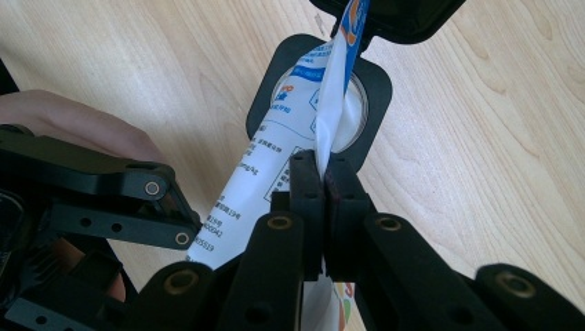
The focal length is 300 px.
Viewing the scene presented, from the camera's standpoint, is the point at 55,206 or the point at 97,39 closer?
the point at 55,206

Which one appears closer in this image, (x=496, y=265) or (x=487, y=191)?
(x=496, y=265)

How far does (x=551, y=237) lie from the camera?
26.5cm

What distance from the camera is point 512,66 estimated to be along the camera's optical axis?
10.15 inches

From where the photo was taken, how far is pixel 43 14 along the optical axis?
0.247 meters

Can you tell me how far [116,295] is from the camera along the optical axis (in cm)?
15.3

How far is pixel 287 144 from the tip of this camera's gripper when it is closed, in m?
0.019

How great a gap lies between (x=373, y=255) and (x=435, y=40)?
250mm

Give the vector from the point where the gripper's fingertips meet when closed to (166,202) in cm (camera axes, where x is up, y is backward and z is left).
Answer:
(-0.8, -0.5, 5.8)

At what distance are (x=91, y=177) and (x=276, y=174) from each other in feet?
0.209

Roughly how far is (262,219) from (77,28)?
0.276 metres

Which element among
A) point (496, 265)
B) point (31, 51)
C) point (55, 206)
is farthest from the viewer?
point (31, 51)

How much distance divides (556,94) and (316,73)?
25.7 cm

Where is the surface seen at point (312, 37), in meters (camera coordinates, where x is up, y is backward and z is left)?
(0.073, -0.171, -0.012)

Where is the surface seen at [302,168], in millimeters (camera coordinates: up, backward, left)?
(-1, -96, -3)

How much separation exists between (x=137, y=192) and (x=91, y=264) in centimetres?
7.7

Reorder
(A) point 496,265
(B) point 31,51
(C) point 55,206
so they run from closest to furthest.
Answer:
(A) point 496,265 < (C) point 55,206 < (B) point 31,51

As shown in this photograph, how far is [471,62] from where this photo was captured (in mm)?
257

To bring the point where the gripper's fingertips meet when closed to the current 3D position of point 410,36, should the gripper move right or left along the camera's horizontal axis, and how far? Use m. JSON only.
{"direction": "right", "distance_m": 0.053}

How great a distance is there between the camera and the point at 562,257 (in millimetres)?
266

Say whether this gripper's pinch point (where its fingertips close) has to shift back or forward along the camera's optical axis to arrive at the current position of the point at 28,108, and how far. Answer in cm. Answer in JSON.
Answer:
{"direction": "forward", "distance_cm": 2.5}

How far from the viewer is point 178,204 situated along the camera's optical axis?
118 mm

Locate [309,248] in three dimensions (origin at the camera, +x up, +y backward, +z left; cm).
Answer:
(-2.2, -8.0, -0.5)

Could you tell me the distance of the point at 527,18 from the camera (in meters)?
0.257

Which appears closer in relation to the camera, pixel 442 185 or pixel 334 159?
pixel 334 159

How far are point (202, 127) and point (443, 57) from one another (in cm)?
21.5

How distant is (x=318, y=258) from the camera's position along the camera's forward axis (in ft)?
0.267
